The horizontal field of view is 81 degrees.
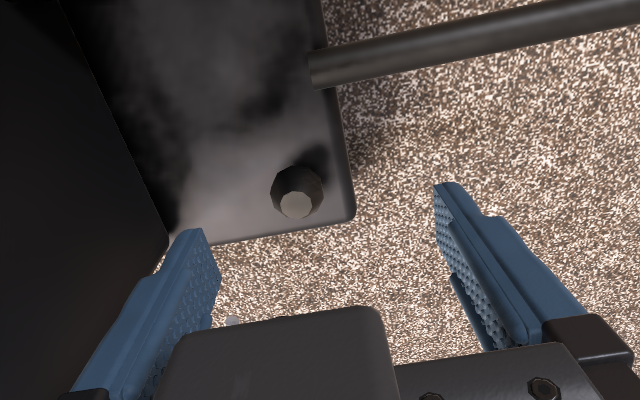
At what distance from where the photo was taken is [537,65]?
8.69 inches

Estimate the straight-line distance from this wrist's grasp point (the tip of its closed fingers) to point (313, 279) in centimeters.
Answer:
14.5

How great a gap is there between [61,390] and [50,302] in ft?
0.09

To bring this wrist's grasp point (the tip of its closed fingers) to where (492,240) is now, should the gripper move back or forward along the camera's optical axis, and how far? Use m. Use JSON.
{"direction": "back", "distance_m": 0.049}

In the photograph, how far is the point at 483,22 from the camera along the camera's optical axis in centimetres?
14.5

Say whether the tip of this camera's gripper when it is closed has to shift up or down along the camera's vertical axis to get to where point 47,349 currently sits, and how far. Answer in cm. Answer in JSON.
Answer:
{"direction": "down", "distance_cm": 3.2}

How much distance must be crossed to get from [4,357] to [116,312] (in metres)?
0.05

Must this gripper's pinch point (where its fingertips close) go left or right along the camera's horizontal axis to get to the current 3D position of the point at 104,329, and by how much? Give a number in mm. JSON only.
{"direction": "left", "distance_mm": 83}

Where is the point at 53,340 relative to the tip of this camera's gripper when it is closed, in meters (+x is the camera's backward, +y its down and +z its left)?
(0.038, 0.031, 0.086)

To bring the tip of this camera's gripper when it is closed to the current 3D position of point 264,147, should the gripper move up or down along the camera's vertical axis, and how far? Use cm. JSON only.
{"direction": "up", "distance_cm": 4.1}

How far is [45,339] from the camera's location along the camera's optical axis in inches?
4.62

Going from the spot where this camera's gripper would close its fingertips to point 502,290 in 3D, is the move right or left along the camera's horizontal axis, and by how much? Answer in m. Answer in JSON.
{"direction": "right", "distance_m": 0.045}

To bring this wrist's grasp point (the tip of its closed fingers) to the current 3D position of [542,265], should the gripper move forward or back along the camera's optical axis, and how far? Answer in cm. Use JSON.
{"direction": "back", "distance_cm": 6.0}

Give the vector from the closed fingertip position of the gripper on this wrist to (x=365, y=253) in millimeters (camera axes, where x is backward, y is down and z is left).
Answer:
(-126, 26, -34)

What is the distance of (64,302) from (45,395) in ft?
0.09

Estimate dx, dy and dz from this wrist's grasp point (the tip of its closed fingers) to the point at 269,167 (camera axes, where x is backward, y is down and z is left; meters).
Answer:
(-0.037, -0.031, 0.027)

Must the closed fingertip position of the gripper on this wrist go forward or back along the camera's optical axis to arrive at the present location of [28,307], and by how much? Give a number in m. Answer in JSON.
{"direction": "back", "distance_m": 0.044}

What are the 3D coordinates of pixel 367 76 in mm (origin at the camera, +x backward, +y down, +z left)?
(-154, -51, -20)

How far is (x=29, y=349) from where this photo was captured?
0.11 m

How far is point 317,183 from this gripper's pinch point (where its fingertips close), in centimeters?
3.9
